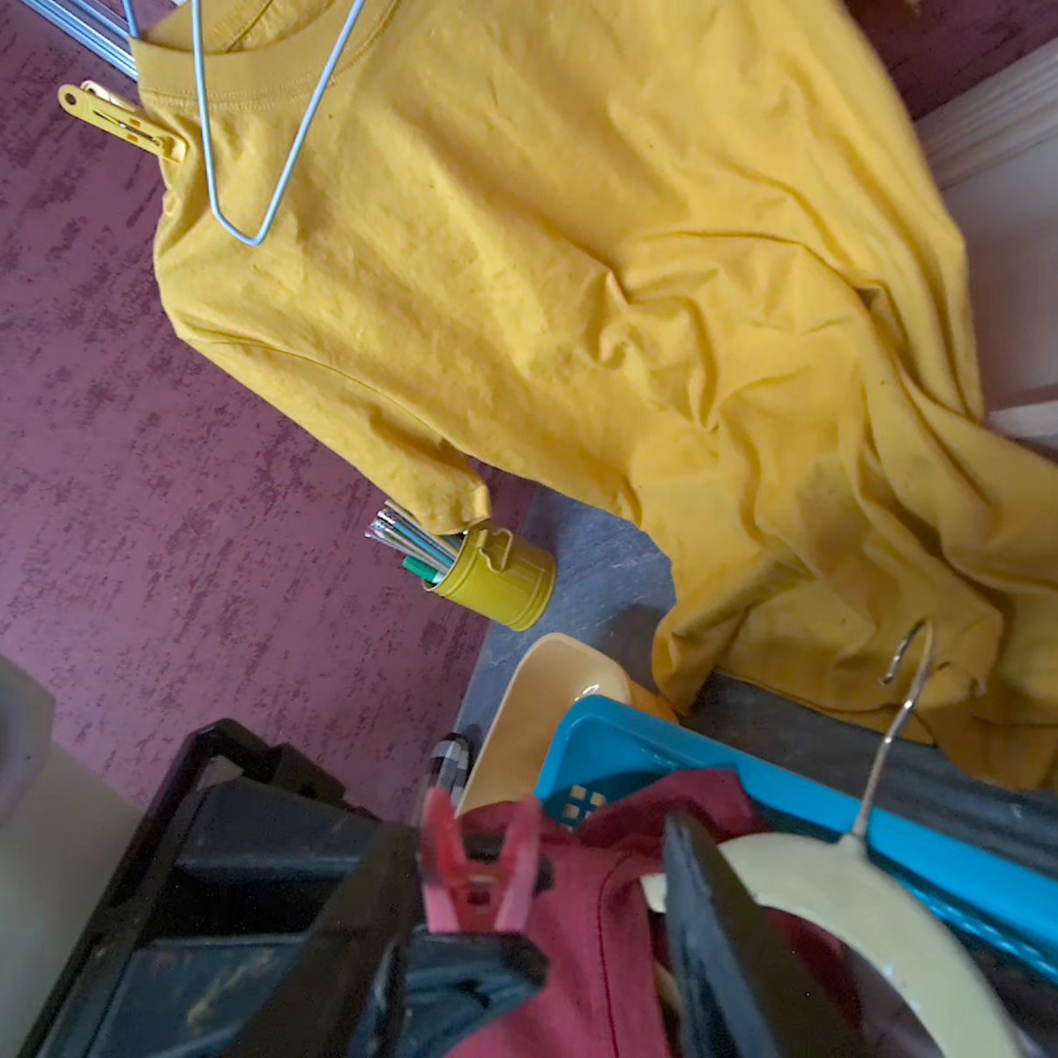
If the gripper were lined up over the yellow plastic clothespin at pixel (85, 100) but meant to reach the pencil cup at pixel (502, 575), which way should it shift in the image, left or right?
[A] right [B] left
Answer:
[A] right
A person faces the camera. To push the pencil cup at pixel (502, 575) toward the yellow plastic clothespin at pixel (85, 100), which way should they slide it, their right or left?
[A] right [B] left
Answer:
[A] right
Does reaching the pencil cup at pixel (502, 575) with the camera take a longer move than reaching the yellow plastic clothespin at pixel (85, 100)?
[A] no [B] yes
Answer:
[B] yes
